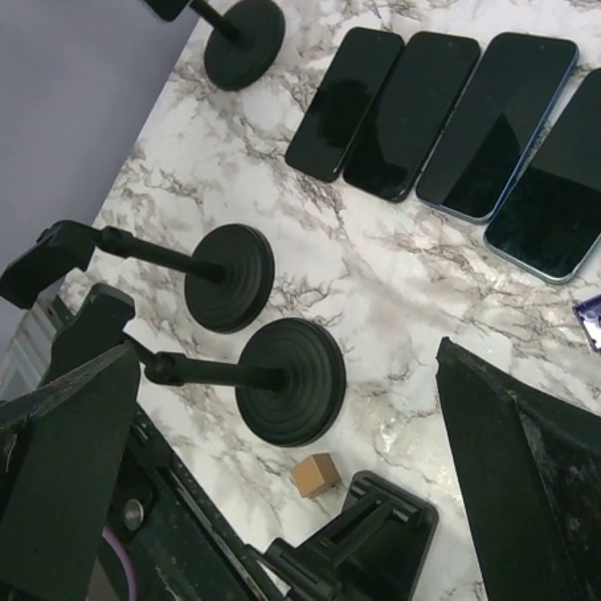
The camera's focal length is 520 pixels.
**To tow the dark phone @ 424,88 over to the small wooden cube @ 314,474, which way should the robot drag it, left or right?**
Left

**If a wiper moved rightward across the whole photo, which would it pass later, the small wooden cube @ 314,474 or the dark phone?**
The dark phone

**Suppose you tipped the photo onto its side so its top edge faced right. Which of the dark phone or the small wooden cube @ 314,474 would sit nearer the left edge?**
The small wooden cube

